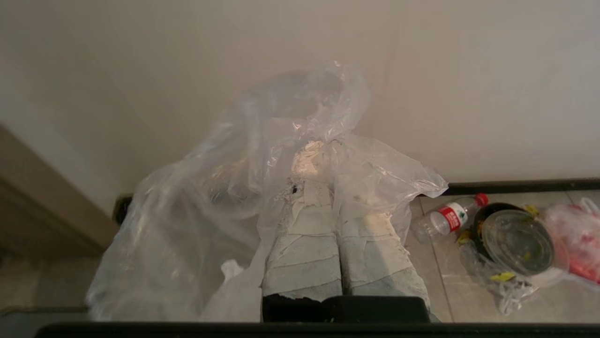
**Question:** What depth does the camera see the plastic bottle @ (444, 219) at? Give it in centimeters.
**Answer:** 73 centimeters.

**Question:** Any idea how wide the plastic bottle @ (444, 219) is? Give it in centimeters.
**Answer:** 6 centimeters.

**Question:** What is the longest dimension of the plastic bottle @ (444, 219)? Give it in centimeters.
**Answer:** 21 centimeters.

